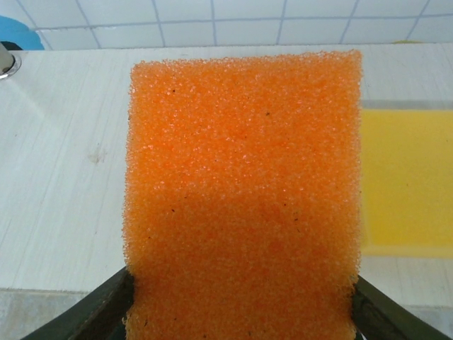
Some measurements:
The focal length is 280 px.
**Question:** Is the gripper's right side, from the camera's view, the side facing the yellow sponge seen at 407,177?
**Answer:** yes

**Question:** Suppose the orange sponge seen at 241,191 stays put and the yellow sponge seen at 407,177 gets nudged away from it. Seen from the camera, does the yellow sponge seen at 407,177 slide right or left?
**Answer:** right

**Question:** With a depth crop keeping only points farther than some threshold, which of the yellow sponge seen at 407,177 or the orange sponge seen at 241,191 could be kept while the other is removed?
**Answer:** the yellow sponge

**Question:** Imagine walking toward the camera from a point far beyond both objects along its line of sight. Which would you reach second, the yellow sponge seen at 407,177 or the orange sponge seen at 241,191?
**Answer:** the orange sponge

